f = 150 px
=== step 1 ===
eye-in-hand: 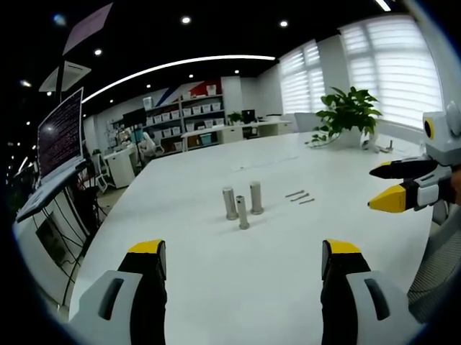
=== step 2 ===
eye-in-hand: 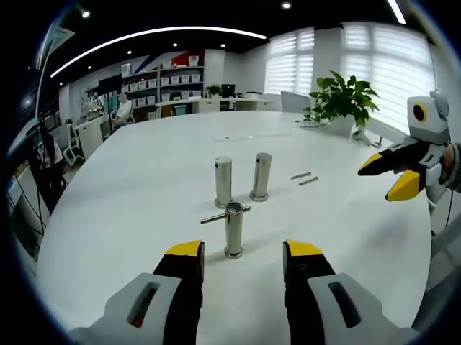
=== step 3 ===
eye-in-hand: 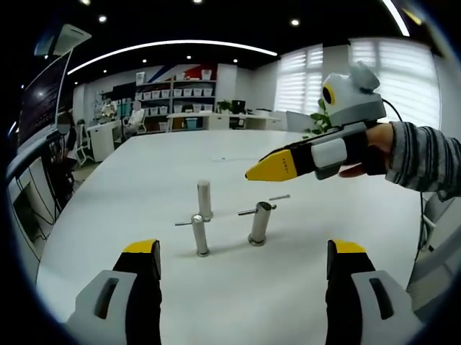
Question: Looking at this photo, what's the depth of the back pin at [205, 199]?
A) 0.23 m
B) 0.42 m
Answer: A

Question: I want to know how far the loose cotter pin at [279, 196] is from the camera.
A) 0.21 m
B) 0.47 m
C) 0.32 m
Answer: C

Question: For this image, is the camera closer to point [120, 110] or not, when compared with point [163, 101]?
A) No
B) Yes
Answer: B

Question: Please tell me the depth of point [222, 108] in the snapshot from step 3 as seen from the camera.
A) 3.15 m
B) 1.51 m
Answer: A

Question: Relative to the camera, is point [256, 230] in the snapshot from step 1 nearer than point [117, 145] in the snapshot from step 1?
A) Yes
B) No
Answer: A

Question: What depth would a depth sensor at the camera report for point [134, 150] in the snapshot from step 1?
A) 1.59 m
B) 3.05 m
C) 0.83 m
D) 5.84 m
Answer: B

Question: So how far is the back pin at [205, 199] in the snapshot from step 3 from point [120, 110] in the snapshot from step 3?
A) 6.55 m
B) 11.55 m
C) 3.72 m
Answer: C

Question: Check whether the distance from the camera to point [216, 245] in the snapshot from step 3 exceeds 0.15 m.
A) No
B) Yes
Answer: B

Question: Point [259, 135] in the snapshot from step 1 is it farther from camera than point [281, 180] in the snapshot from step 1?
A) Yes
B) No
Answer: A

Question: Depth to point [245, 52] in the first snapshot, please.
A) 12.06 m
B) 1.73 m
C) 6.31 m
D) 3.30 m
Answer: D

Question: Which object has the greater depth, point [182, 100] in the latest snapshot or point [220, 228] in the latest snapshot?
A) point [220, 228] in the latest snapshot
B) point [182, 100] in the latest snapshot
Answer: B

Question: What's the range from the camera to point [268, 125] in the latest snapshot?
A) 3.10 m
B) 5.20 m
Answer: A

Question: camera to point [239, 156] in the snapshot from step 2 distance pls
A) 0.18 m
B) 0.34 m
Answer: B

